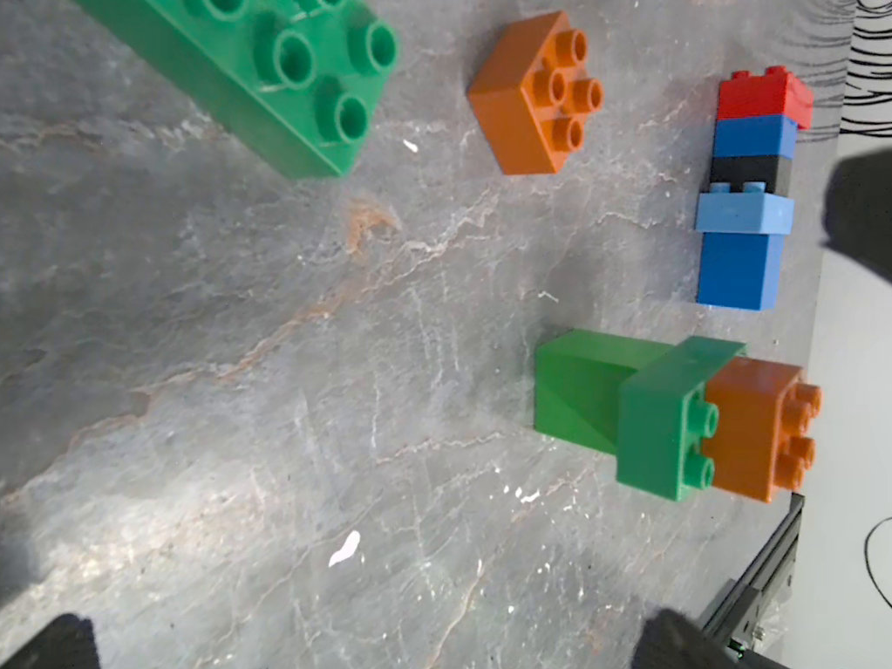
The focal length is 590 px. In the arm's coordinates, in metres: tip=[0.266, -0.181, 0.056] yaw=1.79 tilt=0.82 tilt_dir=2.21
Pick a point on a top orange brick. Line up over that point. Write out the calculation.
Top orange brick: at (534, 94)
Spot straight below the gripper: (208, 524)
Offset right in the image ~ 0.095 m
Offset up in the image ~ 0.094 m
Image right, in the arm's axes = (cos(yaw), sin(yaw)) = (cos(1.79), sin(1.79)) = (-0.217, 0.976)
Image up, in the arm's axes = (-sin(yaw), cos(yaw)) = (-0.976, -0.217)
Move = offset right * image right + offset up * image up = 0.095 * (-0.217, 0.976) + 0.094 * (-0.976, -0.217) = (-0.112, 0.072) m
New position = tip + move = (0.266, -0.181) + (-0.112, 0.072) = (0.154, -0.109) m
Length of the move = sqrt((-0.112)**2 + 0.072**2) = 0.133 m
Lined up before moving (within 0.02 m)? 0.133 >= 0.02, so no
